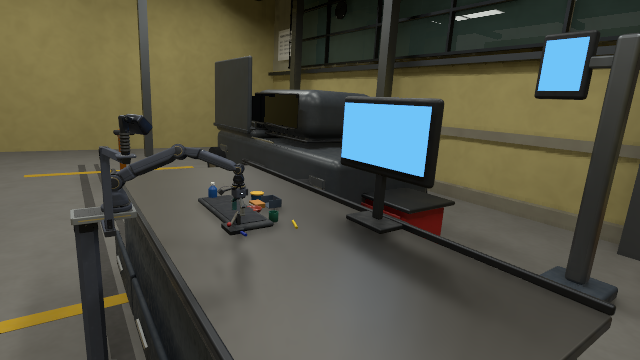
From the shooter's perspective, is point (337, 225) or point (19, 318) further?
point (19, 318)

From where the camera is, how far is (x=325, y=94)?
470.9 cm

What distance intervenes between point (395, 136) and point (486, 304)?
0.920 m

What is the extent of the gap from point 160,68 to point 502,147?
29.238ft

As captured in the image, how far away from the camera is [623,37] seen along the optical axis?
8.837 feet

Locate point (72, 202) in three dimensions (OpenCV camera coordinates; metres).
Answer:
(-3.455, 0.314, 4.911)

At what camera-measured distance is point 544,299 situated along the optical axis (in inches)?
52.41

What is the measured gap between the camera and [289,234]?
1.834m

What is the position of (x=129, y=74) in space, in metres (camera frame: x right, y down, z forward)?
(-5.131, -2.842, 9.475)

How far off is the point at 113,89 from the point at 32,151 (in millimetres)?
2417

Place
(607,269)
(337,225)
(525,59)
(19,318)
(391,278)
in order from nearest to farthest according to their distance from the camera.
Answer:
(391,278) < (337,225) < (19,318) < (607,269) < (525,59)

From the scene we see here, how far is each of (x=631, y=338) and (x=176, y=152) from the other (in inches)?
131.79

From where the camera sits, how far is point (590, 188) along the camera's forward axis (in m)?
2.939

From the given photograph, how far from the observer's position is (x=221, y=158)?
68.40 inches

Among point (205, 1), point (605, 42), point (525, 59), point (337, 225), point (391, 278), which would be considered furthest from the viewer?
point (205, 1)

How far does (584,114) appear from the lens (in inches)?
189.56

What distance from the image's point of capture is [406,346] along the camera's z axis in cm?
102.4

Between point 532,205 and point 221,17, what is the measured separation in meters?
9.631

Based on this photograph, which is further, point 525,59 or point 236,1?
point 236,1

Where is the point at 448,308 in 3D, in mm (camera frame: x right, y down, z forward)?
(451, 451, 1233)

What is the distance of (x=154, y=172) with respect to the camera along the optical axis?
309.5 cm

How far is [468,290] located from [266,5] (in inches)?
464.14

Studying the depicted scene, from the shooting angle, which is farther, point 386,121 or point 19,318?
point 19,318
